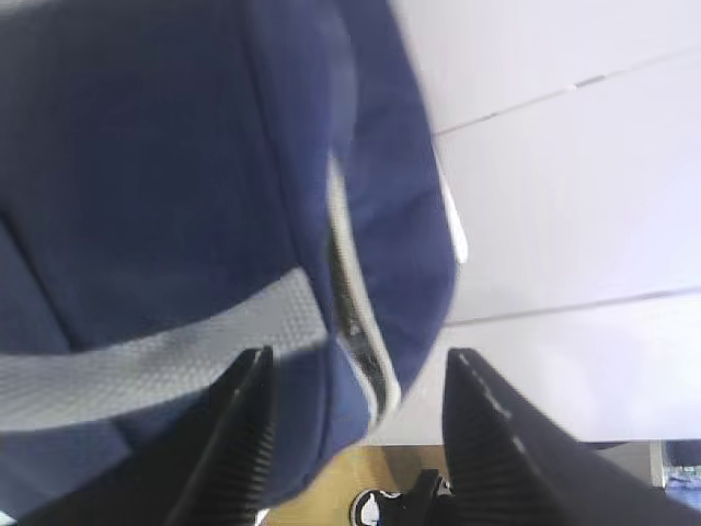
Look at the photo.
Question: Tell me how far into the scene the spot at <546, 41> sits, measured from the camera.
a. 28 cm
b. 46 cm
Answer: b

Question: Please tell me whether the spot at <573, 455> or the spot at <648, 67> is farther from the camera.
a. the spot at <648, 67>
b. the spot at <573, 455>
Answer: a

Question: Compared to the spot at <484, 392>, how much farther from the lens is the spot at <574, 19>?
a. 23 cm
b. 9 cm
c. 35 cm
d. 15 cm
Answer: c

Question: distance the spot at <484, 392> and the spot at <573, 455>
a. 3 cm
b. 2 cm
Answer: b

